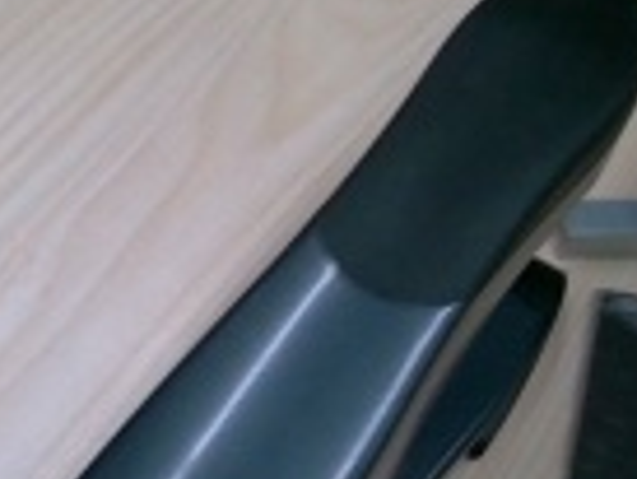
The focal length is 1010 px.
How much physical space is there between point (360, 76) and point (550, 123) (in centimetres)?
15.1

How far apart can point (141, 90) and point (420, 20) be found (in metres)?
0.097

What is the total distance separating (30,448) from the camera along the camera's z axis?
22.5 centimetres

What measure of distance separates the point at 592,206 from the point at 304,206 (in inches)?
3.00

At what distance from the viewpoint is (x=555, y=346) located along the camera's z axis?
0.877 feet

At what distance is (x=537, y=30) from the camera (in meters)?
0.192

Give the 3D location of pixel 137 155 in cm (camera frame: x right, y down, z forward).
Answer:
(-5.2, -2.4, 28.9)

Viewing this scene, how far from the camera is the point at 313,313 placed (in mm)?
152

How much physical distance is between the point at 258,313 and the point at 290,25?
20.0 cm

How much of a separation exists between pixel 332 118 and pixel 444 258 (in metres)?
0.157

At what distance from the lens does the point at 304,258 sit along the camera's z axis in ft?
0.519

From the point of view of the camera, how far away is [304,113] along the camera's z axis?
1.017 ft

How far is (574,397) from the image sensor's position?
0.258 meters

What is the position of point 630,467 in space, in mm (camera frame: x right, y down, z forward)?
(29, 21, 98)

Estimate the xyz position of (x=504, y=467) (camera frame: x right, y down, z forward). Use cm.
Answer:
(4.3, 5.4, 24.1)

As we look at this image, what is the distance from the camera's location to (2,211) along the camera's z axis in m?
0.270

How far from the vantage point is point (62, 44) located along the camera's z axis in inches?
12.45
